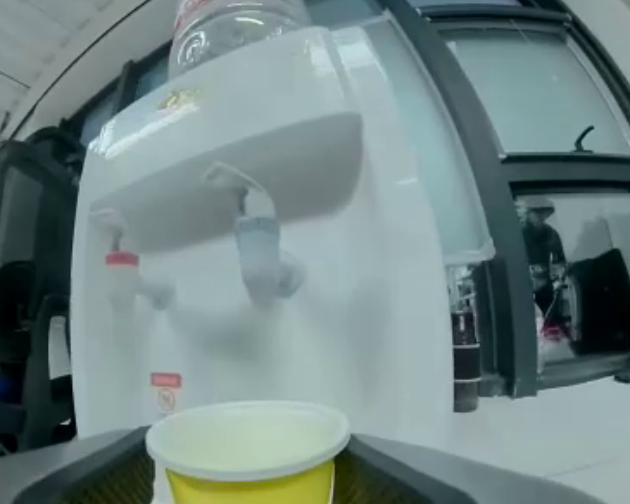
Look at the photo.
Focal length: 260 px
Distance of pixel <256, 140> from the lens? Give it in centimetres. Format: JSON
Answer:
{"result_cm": 16.6}
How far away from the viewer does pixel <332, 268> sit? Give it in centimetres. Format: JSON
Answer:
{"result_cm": 17.1}
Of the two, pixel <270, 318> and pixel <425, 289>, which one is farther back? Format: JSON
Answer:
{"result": "pixel <270, 318>"}
